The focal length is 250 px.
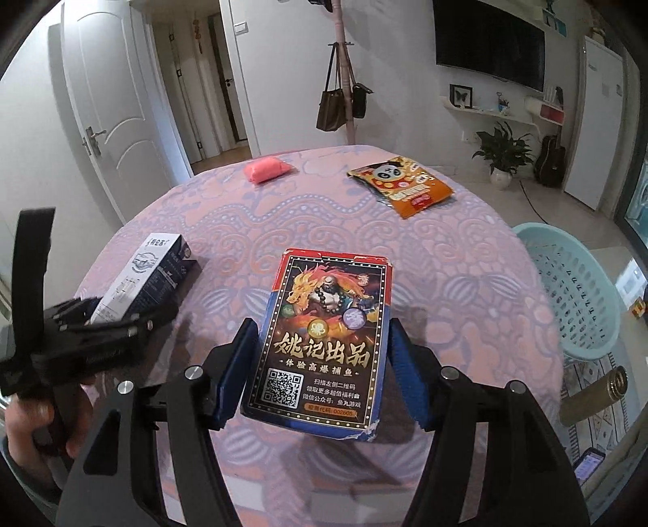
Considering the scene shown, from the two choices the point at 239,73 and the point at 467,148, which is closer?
the point at 239,73

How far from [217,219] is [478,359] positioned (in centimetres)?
30.2

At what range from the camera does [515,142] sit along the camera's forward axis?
1291 mm

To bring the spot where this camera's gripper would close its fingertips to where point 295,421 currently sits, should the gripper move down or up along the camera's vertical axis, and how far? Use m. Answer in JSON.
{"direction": "down", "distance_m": 0.025}

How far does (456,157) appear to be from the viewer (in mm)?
1632

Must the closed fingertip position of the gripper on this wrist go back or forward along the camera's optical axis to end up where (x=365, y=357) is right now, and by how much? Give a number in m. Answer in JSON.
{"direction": "back", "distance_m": 0.032}

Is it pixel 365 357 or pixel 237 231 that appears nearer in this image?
pixel 365 357

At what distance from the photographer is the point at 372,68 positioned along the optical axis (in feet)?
4.006

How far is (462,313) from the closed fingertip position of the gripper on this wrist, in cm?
10.2

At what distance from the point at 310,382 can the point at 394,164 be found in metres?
0.284

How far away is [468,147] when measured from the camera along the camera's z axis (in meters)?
1.563

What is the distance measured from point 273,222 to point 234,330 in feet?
0.421

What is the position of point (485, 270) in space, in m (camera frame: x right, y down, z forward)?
(0.137, 0.006, 0.178)

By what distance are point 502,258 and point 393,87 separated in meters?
1.645

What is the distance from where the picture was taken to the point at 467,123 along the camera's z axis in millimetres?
1427

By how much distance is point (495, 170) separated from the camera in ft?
4.849

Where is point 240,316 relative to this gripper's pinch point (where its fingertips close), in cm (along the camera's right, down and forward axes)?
(-6.6, 0.5, 5.6)

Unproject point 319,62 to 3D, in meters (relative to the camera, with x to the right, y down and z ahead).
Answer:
(-0.024, -1.244, 1.176)

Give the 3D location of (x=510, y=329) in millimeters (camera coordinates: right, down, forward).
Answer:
(136, 48, 139)

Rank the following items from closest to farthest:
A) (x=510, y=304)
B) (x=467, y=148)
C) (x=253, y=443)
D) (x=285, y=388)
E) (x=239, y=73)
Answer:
(x=285, y=388) → (x=253, y=443) → (x=510, y=304) → (x=239, y=73) → (x=467, y=148)

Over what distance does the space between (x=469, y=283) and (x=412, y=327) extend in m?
0.064

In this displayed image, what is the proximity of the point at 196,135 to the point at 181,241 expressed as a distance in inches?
123.98

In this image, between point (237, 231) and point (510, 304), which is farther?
point (237, 231)

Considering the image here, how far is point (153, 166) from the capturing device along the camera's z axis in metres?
1.406

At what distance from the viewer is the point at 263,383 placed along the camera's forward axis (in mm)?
93

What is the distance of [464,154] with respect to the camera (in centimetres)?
160.5

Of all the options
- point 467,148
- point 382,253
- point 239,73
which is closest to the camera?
point 382,253
